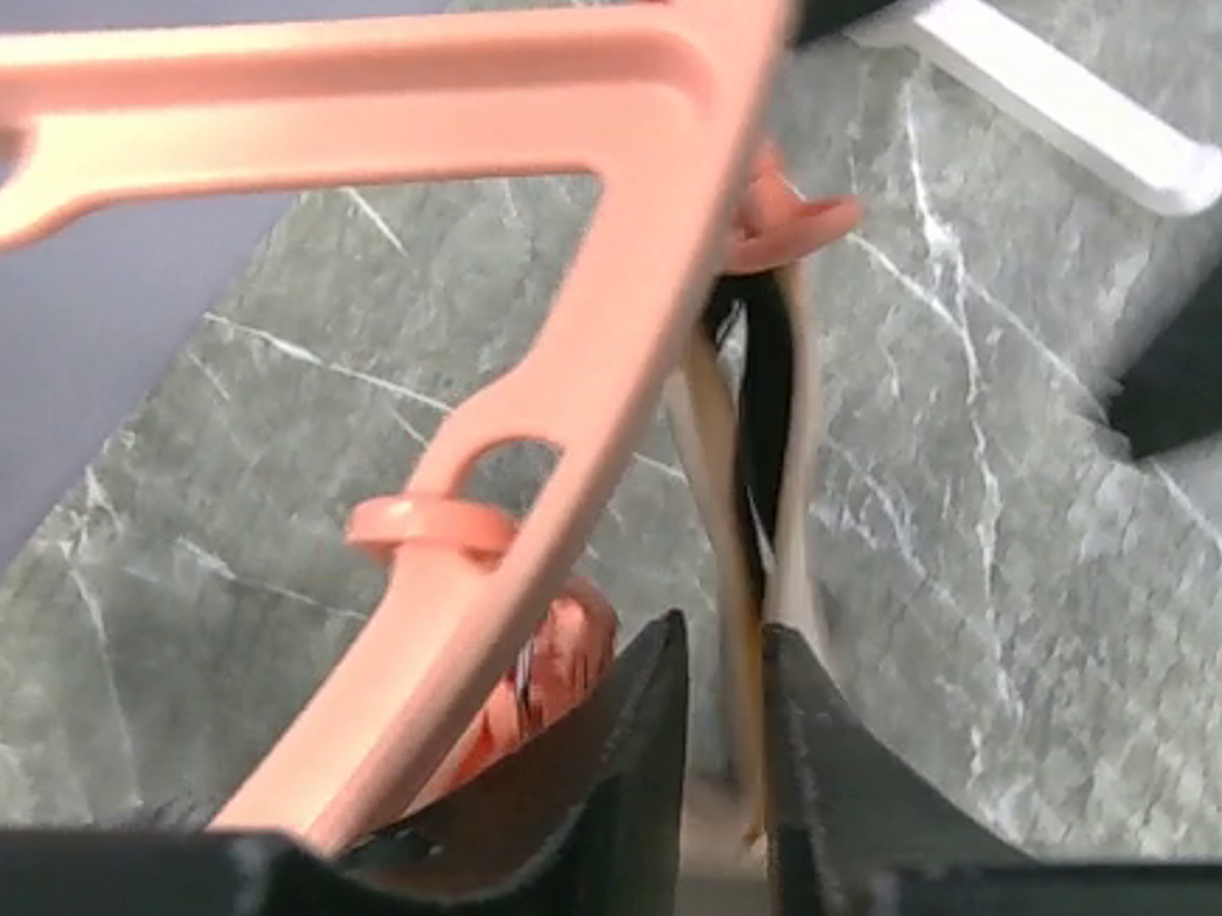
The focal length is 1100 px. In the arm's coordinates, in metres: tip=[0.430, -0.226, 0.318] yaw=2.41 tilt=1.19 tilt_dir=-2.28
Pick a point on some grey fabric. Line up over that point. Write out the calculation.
Grey fabric: pixel (21, 355)
Going straight down, the gripper lands at: (790, 792)
Offset right in the image ≈ -0.305 m
Offset up in the image ≈ 0.159 m
Image right, in the arm's axes = (cos(yaw), sin(yaw)) = (cos(2.41), sin(2.41)) = (-0.744, 0.668)
Image up, in the arm's axes = (-sin(yaw), cos(yaw)) = (-0.668, -0.744)
Move = offset right * image right + offset up * image up = -0.305 * (-0.744, 0.668) + 0.159 * (-0.668, -0.744) = (0.121, -0.322) m
Target = tip + move = (0.430, -0.226) + (0.121, -0.322) = (0.551, -0.548) m
Distance to move = sqrt(0.121^2 + (-0.322)^2) = 0.344 m
Lined up before the move (within 0.02 m)? 0.344 >= 0.02, so no
